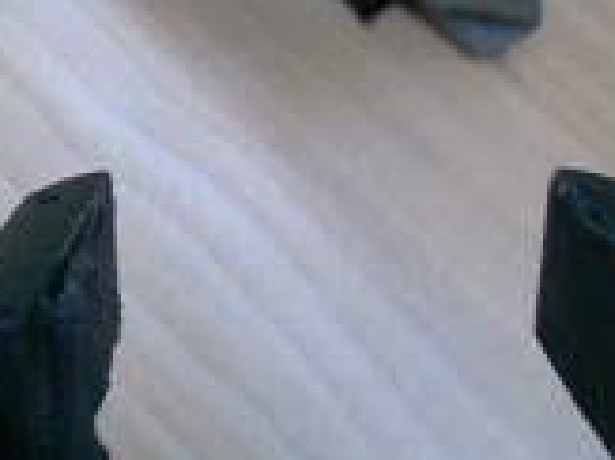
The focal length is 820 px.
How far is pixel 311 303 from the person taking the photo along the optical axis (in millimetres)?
183

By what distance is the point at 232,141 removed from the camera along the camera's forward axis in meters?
0.20

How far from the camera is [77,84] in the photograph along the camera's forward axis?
19.2 cm

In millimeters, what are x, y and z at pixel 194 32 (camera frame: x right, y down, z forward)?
(-29, -51, 208)

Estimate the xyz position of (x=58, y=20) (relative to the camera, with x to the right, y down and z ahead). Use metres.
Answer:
(-0.063, -0.053, 0.199)

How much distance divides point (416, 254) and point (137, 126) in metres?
0.07

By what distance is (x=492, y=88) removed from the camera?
224 millimetres

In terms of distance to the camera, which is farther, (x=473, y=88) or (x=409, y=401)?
(x=473, y=88)

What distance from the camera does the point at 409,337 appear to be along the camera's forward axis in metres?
0.18

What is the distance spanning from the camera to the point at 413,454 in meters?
0.17

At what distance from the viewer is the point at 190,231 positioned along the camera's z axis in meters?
0.18

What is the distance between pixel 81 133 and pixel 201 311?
0.167ft

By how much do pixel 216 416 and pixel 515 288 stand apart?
77mm

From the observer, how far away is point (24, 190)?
17.8cm

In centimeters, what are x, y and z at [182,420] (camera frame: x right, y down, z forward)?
(-2.5, 3.8, 16.5)

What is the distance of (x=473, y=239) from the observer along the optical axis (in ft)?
0.66

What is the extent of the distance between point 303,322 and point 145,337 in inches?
1.35

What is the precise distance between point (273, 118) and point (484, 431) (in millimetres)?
87

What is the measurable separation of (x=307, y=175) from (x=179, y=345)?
0.172 ft
